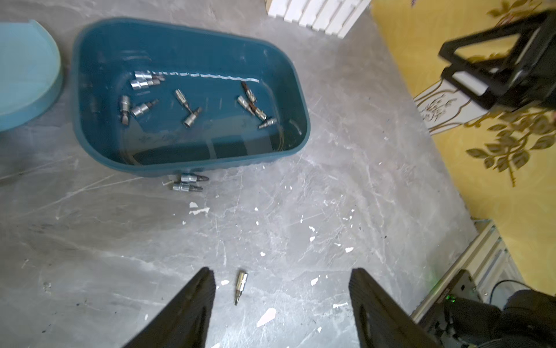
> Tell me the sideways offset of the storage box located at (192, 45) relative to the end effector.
Left 11.4 centimetres
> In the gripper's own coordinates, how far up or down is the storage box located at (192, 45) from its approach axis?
Up 10.9 centimetres
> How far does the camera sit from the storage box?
25.3 centimetres
